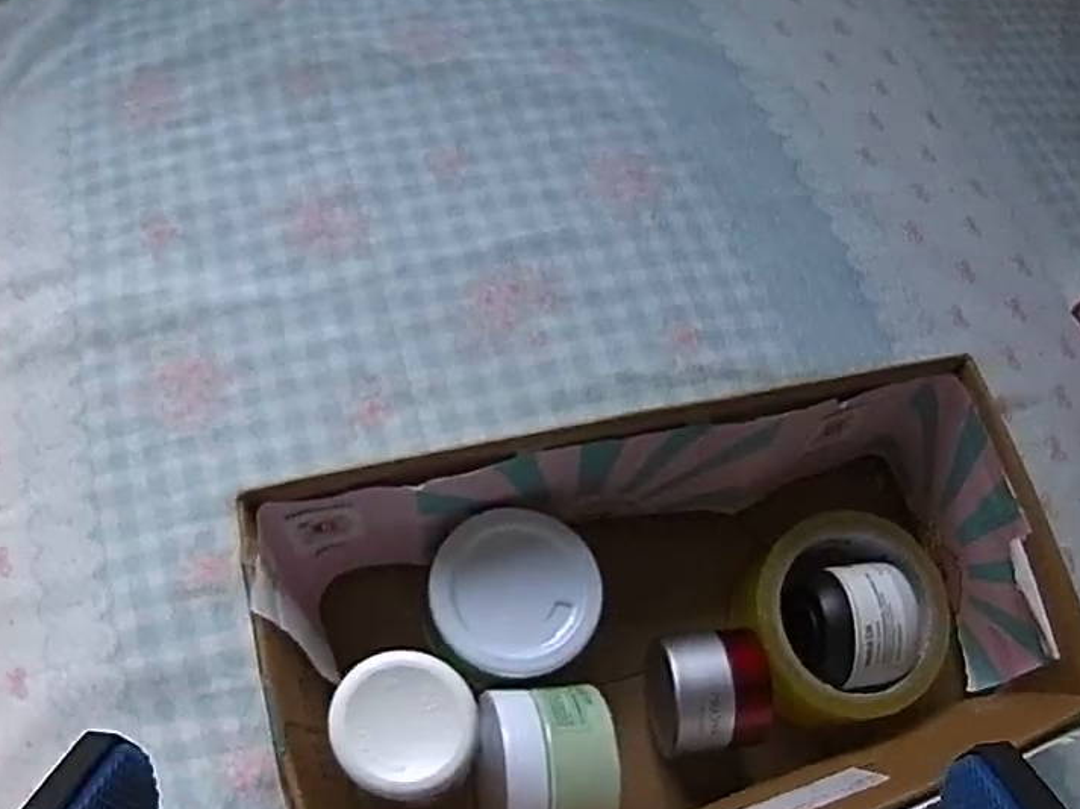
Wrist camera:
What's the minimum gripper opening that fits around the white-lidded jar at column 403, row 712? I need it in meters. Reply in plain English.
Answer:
I'd put it at 0.05 metres.
